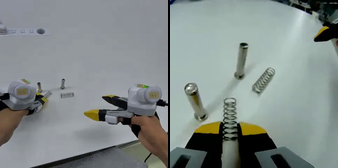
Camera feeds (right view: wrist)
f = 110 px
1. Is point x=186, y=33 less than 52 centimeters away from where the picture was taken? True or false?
true
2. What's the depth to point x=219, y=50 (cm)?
Its depth is about 21.4 centimeters.
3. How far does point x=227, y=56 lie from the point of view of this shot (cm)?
Somewhere near 20.6 centimeters.
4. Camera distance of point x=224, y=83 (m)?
Around 0.162 meters.
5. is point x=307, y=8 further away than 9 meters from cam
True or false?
false
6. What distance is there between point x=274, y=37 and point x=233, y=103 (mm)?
Around 251 millimeters.
